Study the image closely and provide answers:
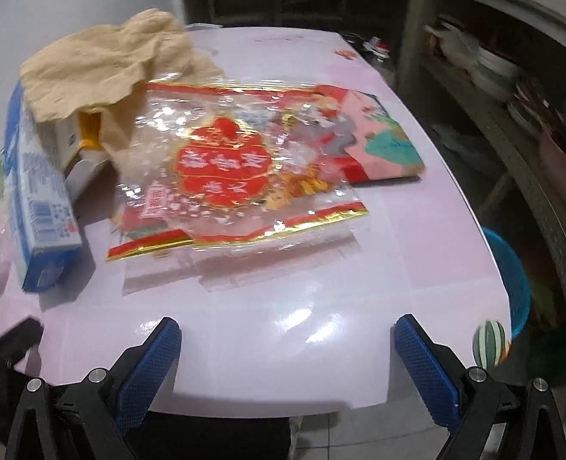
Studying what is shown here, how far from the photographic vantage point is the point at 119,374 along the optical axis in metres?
0.062

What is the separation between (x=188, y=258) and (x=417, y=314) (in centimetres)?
12.3

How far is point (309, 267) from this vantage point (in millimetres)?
132

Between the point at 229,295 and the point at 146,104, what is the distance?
5.58 inches

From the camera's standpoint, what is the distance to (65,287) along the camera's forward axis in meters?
0.125

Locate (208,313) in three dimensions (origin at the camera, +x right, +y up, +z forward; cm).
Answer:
(-3.6, -3.9, 11.9)

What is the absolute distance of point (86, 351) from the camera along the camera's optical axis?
10.4cm

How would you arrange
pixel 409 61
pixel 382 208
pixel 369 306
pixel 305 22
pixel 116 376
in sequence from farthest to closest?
pixel 305 22 → pixel 409 61 → pixel 382 208 → pixel 369 306 → pixel 116 376

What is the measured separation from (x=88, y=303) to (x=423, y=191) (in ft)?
0.740

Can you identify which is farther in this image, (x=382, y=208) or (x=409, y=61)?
(x=409, y=61)

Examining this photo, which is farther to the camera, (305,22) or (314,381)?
(305,22)

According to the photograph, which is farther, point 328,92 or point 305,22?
point 305,22

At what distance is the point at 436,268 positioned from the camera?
0.130 metres

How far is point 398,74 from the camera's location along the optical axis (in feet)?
2.990

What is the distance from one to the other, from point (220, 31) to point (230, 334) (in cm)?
58.4

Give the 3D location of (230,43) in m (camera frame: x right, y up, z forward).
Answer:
(-0.091, 0.325, 0.369)

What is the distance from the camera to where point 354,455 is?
0.388 metres

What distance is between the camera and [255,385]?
0.100 meters

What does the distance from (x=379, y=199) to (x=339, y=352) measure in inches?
3.79

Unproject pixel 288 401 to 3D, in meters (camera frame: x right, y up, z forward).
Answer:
(0.002, -0.073, 0.096)

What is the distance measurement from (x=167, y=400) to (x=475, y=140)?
1.300m

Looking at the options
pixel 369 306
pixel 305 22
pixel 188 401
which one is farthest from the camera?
pixel 305 22

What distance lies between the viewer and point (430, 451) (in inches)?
14.58
